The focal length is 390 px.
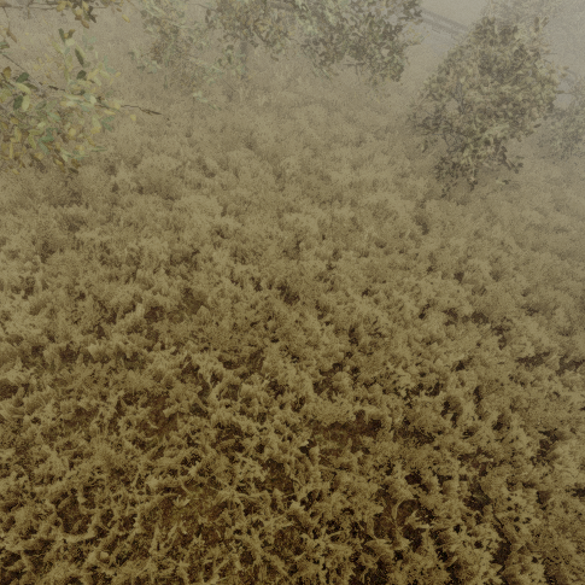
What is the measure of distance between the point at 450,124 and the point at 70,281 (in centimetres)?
928

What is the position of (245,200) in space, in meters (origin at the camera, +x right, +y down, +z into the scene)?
(-1.03, -2.01, 8.74)

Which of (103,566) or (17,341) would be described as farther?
(17,341)

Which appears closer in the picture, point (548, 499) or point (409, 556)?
point (409, 556)

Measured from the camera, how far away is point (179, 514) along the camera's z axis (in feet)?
15.6

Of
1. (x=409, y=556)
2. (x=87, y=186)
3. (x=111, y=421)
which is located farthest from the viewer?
(x=87, y=186)

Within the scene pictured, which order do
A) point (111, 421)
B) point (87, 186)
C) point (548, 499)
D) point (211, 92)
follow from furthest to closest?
point (211, 92), point (87, 186), point (548, 499), point (111, 421)

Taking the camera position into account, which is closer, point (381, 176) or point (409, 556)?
point (409, 556)

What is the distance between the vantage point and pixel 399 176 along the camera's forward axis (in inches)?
417

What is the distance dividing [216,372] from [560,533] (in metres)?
5.40

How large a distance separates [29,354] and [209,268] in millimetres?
2969

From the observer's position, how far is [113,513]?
422 centimetres

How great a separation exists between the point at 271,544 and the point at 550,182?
13763 mm

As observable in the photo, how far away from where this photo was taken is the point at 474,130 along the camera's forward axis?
9.49m

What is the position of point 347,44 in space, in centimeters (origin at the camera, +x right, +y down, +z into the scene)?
(137, -599, 974)

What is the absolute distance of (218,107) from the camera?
9.16 metres

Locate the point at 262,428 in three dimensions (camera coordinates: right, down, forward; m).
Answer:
(-0.45, 2.06, 5.69)

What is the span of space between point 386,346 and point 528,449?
108 inches

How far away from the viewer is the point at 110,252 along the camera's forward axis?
22.7ft

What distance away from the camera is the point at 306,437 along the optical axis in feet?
18.8

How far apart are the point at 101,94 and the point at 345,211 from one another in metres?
4.92

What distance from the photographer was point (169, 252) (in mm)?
6764

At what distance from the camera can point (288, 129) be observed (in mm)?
10372
